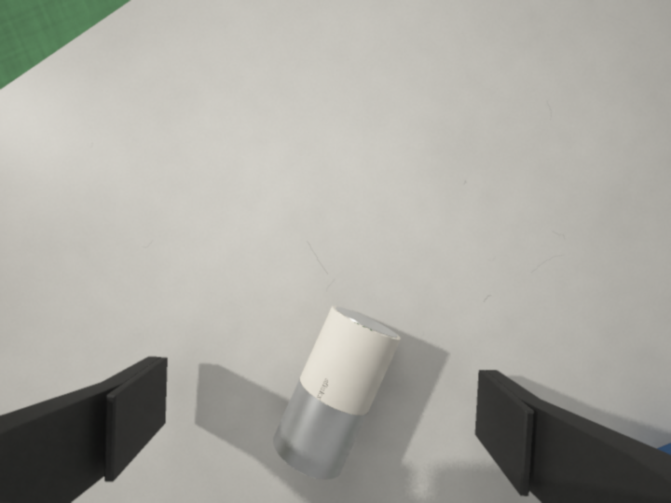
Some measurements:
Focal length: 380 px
From the viewpoint of this photo, the battery at [335, 393] is 12 cm away.
From the lens, the spot at [395, 57] is about 14 cm away.
The spot at [469, 104] sits 14 cm from the camera.
